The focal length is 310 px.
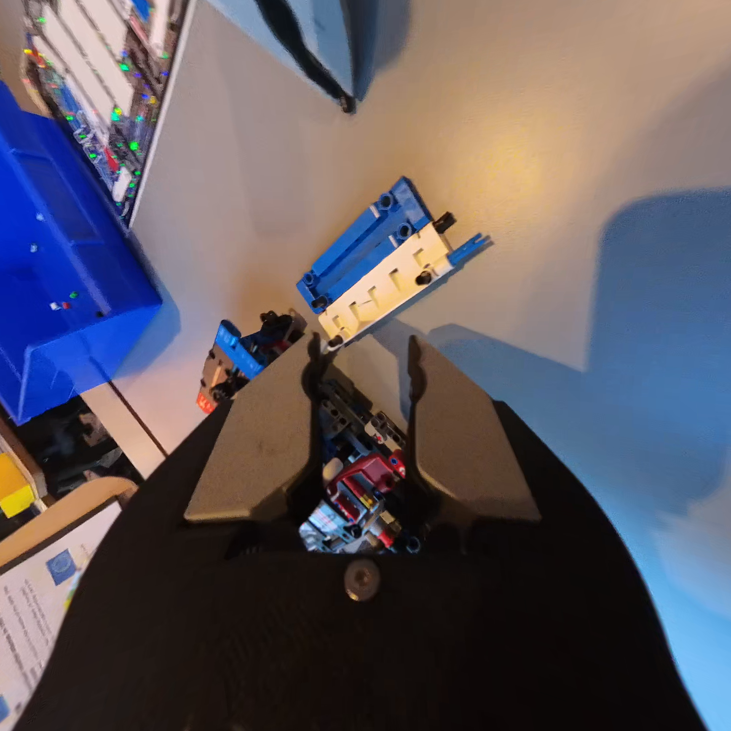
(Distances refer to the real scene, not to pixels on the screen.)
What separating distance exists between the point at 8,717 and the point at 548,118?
656 mm

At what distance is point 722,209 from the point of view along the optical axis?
0.099 meters

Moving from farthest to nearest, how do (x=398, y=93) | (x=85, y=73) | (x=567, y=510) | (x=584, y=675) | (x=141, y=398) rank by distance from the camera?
(x=141, y=398) → (x=85, y=73) → (x=398, y=93) → (x=567, y=510) → (x=584, y=675)

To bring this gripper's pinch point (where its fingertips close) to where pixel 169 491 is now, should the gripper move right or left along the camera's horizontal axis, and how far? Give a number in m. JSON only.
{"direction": "left", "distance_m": 0.043}

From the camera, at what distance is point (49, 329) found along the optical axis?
1.394 feet

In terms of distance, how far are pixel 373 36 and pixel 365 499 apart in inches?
9.52

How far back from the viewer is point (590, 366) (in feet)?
0.440

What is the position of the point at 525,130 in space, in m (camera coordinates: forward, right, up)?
(0.116, 0.061, 0.089)

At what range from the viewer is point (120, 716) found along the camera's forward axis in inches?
1.48

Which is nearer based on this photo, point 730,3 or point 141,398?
point 730,3

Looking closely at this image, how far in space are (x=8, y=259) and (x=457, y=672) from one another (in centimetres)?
62.0

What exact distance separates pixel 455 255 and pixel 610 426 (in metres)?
0.104

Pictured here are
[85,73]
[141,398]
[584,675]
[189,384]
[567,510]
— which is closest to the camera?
[584,675]

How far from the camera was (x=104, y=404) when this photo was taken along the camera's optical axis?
0.508m

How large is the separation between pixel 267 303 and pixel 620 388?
209mm

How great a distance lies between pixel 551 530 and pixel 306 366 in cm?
8.1

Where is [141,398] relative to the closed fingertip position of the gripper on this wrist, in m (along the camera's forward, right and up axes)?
(0.264, -0.304, -0.060)

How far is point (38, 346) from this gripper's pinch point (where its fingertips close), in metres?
0.243

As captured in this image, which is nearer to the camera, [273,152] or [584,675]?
[584,675]

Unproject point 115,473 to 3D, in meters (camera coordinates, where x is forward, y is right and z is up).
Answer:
(1.675, -1.367, -0.592)

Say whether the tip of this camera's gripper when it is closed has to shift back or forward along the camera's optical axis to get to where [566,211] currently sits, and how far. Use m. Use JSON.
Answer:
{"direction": "back", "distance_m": 0.033}

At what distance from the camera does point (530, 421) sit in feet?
0.515

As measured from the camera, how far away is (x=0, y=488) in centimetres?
130.4

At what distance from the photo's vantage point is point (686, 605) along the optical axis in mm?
151

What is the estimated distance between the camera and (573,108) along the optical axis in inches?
4.24

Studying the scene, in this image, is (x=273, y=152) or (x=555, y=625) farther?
(x=273, y=152)

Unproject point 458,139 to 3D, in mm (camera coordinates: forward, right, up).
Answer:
(128, 39, 94)
